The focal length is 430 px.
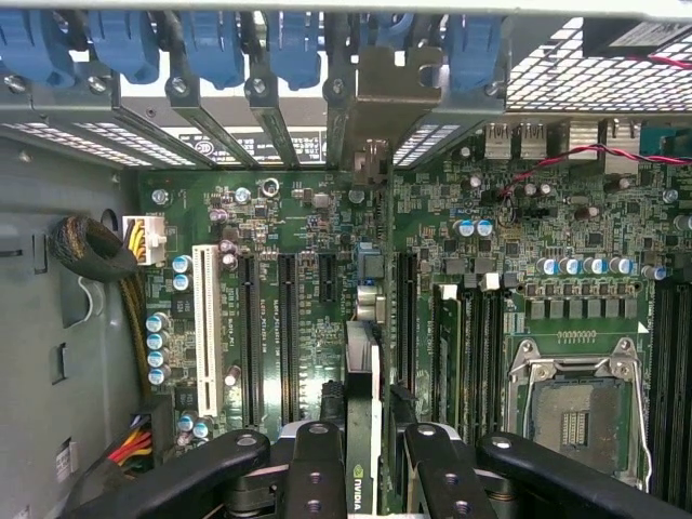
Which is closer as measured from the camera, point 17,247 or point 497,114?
point 497,114

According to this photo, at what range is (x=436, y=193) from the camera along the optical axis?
22.2 cm

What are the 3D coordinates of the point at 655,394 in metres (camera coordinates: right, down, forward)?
(0.174, 0.073, 0.235)

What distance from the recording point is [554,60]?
0.404 ft

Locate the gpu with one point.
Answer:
(363,368)

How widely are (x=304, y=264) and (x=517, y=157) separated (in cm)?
12.0

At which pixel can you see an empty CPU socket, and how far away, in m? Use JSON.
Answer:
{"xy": [573, 416], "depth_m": 0.233}

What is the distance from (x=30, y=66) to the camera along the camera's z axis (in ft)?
0.318

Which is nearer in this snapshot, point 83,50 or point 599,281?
point 83,50

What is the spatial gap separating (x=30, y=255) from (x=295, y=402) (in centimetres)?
13.8

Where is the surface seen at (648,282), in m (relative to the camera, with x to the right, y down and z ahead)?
(0.166, 0.010, 0.231)

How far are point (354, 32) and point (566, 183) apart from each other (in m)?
0.168

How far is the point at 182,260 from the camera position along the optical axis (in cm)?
21.3

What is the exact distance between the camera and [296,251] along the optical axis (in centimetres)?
22.1

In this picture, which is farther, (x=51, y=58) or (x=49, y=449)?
(x=49, y=449)

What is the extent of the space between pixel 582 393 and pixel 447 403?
76mm

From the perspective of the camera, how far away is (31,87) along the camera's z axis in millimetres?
105

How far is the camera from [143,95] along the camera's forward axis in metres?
0.111

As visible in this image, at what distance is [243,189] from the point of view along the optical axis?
0.711 ft
